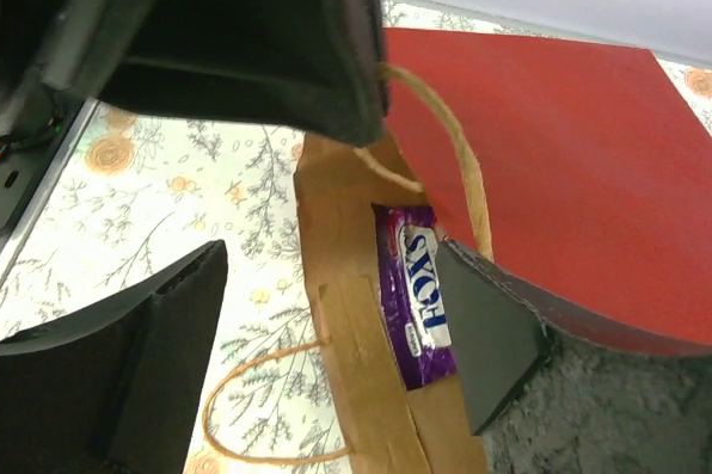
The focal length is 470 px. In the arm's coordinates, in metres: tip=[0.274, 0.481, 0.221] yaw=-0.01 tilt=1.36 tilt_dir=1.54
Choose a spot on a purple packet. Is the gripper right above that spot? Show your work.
Purple packet: pixel (407, 240)
Where the gripper would land: (305, 354)
Gap right in the image ~ 0.078 m
Gap up in the image ~ 0.087 m
Image right, in the arm's axes = (cos(yaw), sin(yaw)) = (cos(-0.01), sin(-0.01)) = (1.000, -0.010)
Image up, in the arm's axes = (-sin(yaw), cos(yaw)) = (0.010, 1.000)
Move = gap right * image right + gap up * image up = 0.078 * (1.000, -0.010) + 0.087 * (0.010, 1.000) = (0.079, 0.086) m
Target = tip + move = (0.274, 0.481) + (0.079, 0.086) = (0.353, 0.567) m
Length of the move = sqrt(0.079**2 + 0.086**2) = 0.117 m
Lined up (within 0.02 m)? 0.117 >= 0.02, so no
